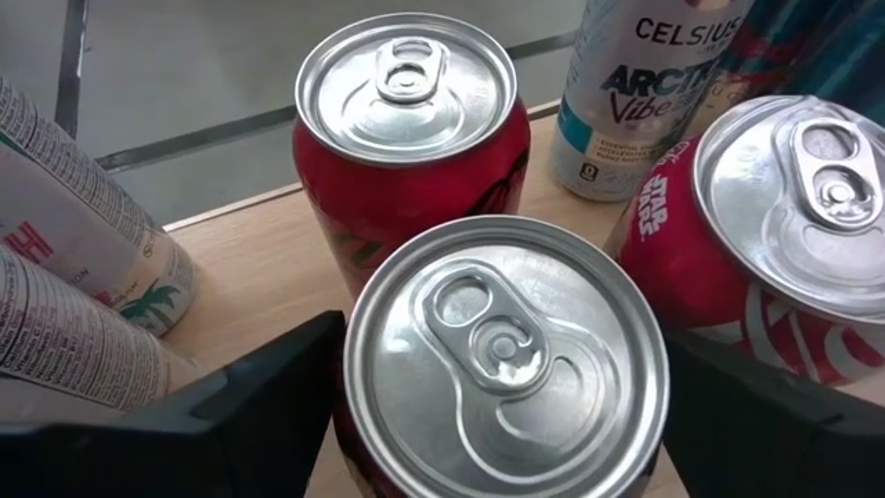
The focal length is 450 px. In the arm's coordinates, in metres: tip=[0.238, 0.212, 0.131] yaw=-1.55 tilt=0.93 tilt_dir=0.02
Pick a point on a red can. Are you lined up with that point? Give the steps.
Red can: pixel (505, 345)
Spot straight below the gripper: (487, 331)
Offset right in the image ≈ -0.001 m
Offset up in the image ≈ -0.016 m
Image right, in the arm's axes = (cos(yaw), sin(yaw)) = (cos(-1.55), sin(-1.55)) = (0.021, -1.000)
Image up, in the arm's axes = (-sin(yaw), cos(yaw)) = (1.000, 0.021)
Move = offset right · image right + offset up · image up = -0.001 · (0.021, -1.000) + (-0.016) · (1.000, 0.021) = (-0.016, 0.001) m
Target = tip + move = (0.238, 0.212) + (-0.016, 0.001) = (0.222, 0.213) m
Distance to move = √((-0.016)² + 0.001²) = 0.016 m
Lined up (within 0.02 m)? 0.016 < 0.02, so yes
